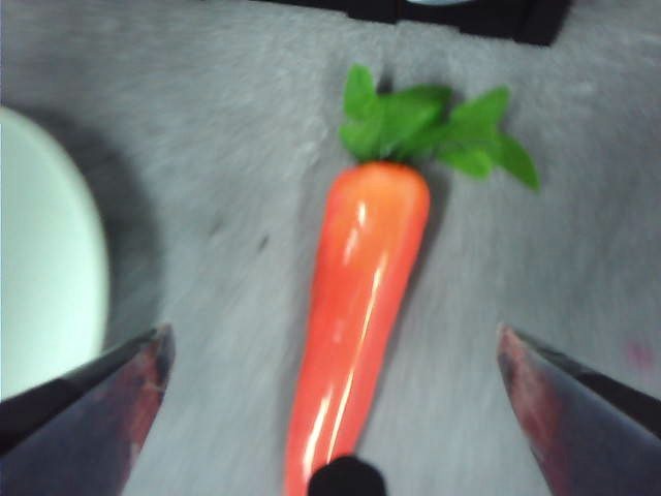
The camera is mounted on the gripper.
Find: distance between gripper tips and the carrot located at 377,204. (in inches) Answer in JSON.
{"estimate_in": 2.2}
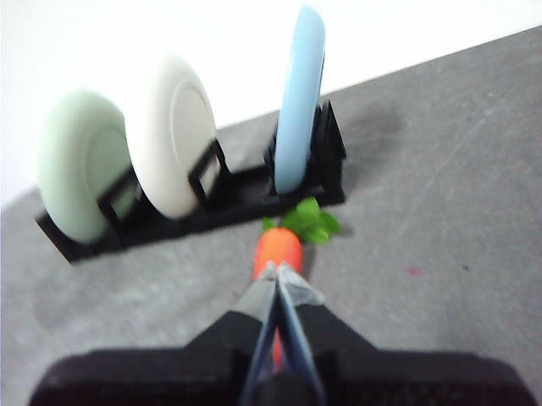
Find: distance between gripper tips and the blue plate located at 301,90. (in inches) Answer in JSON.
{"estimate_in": 9.3}
